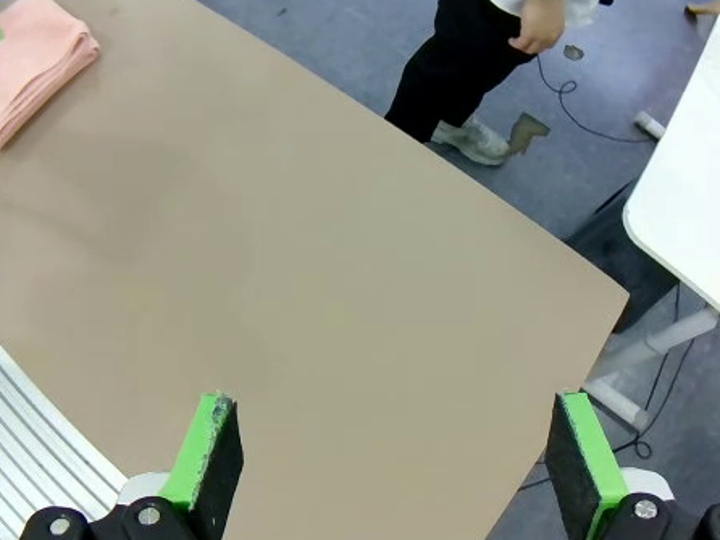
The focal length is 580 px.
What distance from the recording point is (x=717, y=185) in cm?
85.6

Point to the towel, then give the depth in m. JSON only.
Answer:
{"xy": [18, 62], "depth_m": 0.788}

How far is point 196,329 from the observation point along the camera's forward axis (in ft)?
2.35

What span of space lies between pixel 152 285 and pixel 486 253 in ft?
1.47

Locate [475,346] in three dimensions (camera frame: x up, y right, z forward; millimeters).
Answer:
(-98, 147, 731)

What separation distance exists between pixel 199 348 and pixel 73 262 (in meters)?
0.22

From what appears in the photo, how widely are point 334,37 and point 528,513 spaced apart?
1704 mm

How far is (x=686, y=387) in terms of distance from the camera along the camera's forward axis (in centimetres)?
168.7

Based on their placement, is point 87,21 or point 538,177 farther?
point 538,177

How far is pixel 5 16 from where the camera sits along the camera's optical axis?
2.696 feet

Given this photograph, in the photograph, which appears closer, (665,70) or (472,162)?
(472,162)

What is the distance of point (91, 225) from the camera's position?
0.75 metres

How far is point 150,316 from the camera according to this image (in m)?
0.72

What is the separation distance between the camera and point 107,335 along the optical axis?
0.70 metres

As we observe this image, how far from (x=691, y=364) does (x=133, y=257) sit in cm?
174.0

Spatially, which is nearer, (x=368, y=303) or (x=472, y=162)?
(x=368, y=303)

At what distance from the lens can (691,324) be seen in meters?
1.02

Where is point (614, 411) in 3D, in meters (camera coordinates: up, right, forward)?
(-0.432, 0.769, 1.624)
